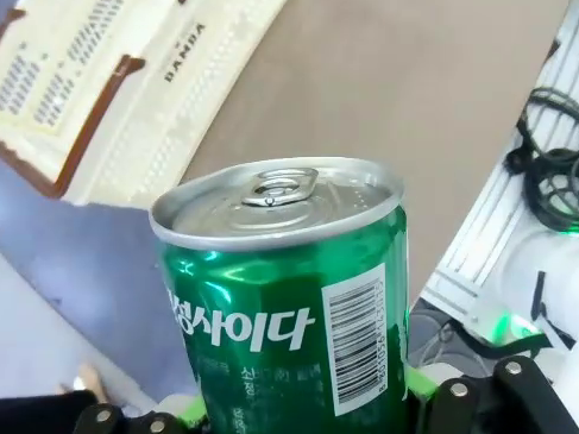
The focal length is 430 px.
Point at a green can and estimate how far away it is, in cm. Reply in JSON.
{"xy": [284, 251], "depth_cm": 8.0}
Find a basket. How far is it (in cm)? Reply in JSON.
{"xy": [101, 41], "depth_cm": 58.6}
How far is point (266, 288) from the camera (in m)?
0.082
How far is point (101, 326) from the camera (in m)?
0.709
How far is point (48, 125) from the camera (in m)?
0.581
